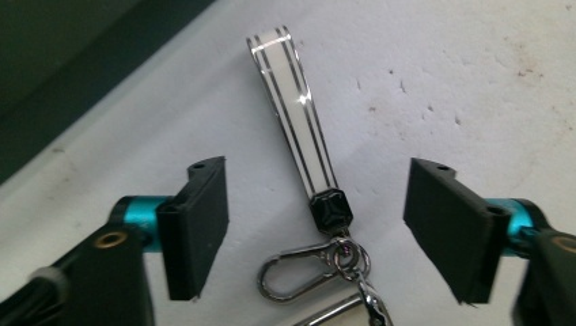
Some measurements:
Distance of the striped strap at 292,116 from the lens? Answer in centimetres. No need to be exact.
13 cm
What's the distance to the snap hook at 299,272 from the camera position? Answer in centimetres. No need to be exact.
13 cm
What's the distance from my viewpoint to the spot at 454,154? Answer in centimetres. No need to be exact.
14 cm
Which is closest to the camera between the spot at 527,296 and the spot at 252,231?
The spot at 527,296
